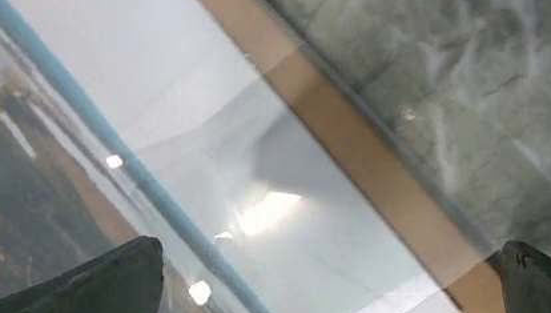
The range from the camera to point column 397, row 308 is 16.5 centimeters.
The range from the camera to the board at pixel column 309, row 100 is 15.9 centimeters.
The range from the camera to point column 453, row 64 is 14.0 centimeters.
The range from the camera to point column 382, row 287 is 16.6 centimeters.
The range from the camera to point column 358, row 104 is 15.5 centimeters.
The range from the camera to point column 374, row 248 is 16.5 centimeters.
